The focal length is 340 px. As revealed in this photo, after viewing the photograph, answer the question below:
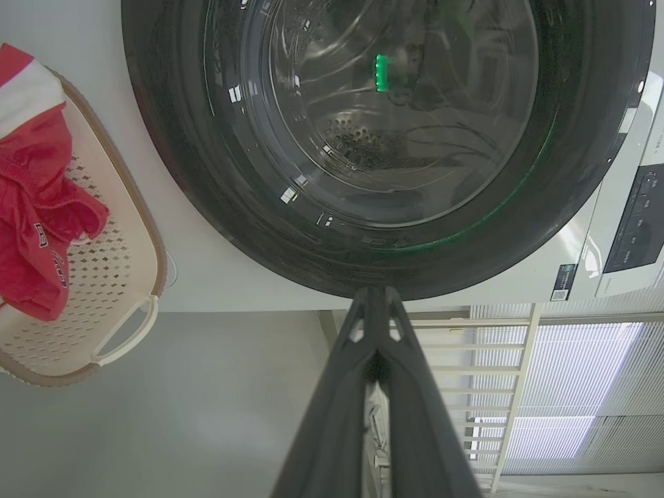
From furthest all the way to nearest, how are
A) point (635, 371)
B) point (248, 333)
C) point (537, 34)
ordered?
point (635, 371) > point (248, 333) > point (537, 34)

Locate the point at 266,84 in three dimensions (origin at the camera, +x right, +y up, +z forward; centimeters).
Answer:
(-7.4, 19.1, 40.9)

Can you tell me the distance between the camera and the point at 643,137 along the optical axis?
336mm

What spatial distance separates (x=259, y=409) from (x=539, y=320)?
1.546m

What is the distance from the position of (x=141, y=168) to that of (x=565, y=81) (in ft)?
1.632

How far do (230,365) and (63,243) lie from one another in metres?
0.608

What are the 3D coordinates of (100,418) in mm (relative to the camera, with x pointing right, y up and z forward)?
(-371, -274, 565)

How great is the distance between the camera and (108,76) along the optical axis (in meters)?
0.409

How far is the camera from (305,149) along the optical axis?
1.447ft

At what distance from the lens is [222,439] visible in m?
0.878

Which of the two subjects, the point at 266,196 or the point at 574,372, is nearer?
the point at 266,196

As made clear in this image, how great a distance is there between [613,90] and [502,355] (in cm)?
212.9

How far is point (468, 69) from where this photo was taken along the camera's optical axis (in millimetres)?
352

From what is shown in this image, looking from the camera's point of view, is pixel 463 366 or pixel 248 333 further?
pixel 463 366

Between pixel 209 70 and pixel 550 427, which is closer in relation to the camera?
pixel 209 70

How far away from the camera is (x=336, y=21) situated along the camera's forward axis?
1.219ft

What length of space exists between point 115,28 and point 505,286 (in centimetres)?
57.3

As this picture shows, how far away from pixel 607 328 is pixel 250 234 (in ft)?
7.557

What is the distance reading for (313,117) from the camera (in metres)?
0.424

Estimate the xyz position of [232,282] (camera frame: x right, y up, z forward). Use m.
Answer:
(-0.153, -0.054, 0.552)

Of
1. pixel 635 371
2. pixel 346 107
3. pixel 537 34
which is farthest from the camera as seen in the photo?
pixel 635 371

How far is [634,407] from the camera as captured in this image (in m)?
2.160

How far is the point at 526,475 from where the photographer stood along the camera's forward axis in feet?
9.248
